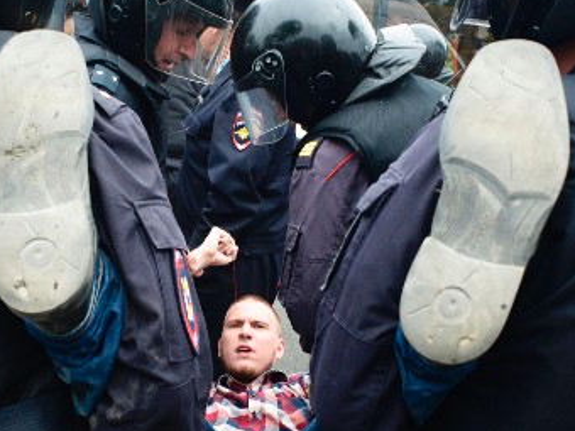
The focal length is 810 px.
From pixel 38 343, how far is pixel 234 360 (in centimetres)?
146

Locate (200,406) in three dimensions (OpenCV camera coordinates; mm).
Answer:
(-164, 359, 1491)

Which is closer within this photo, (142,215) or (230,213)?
(142,215)

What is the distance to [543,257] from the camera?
4.01 ft

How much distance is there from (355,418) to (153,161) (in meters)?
0.60

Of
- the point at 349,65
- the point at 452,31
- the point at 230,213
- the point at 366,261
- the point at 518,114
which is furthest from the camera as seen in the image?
the point at 230,213

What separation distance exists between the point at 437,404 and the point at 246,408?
1.36 metres

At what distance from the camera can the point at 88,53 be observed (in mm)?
2802

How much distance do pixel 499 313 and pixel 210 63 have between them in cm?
231

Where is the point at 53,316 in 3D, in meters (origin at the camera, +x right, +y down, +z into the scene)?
(-0.35, 0.15, 1.19)

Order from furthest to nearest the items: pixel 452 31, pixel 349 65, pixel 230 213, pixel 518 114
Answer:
1. pixel 230 213
2. pixel 349 65
3. pixel 452 31
4. pixel 518 114

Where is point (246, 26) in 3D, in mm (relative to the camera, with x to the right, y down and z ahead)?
(-168, -751, 3268)

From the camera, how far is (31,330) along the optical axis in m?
1.29

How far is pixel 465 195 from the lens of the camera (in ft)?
3.84

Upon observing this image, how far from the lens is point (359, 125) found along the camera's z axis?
2738 millimetres

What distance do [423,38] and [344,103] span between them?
7.12 feet

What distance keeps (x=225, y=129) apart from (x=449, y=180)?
239 cm

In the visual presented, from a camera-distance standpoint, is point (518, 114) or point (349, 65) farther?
point (349, 65)

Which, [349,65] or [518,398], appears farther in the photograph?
[349,65]

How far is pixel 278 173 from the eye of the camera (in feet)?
12.2

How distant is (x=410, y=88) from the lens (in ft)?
9.72

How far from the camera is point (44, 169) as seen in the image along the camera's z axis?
3.94 ft

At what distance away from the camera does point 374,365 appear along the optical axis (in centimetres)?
137
